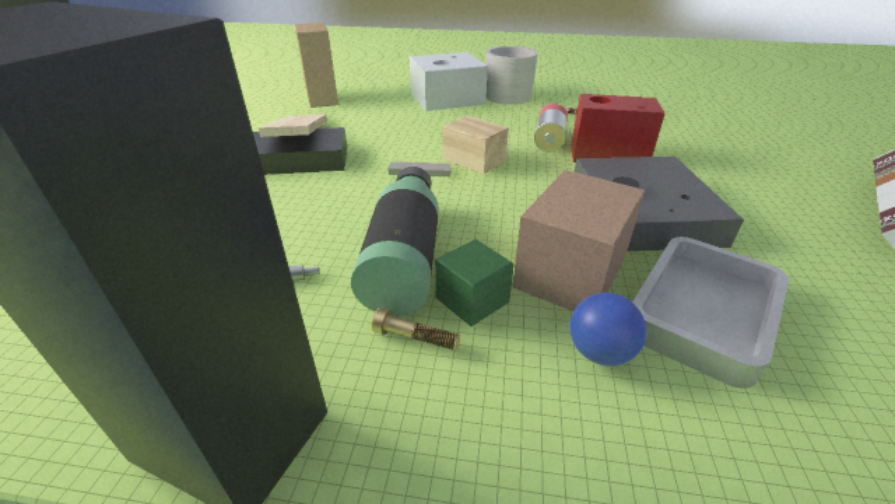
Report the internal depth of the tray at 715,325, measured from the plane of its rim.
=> approximately 1.3 cm
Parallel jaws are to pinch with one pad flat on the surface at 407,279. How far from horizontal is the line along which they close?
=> approximately 0°
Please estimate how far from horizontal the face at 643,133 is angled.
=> approximately 90°
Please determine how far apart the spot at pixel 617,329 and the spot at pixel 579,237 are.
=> approximately 5.6 cm
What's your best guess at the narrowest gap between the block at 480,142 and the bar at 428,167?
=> approximately 1.2 cm
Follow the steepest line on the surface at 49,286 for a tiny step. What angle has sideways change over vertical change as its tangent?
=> approximately 0°
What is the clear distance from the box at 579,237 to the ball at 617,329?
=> approximately 0.7 cm
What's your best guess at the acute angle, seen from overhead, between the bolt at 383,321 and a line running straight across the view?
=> approximately 21°
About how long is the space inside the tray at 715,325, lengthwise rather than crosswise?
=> approximately 9.1 cm
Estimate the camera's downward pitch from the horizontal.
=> approximately 37°
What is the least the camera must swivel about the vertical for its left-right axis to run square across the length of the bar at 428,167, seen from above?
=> approximately 86°
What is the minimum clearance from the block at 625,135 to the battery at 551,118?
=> approximately 0.7 cm
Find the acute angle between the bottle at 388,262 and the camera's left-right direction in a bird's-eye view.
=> approximately 87°
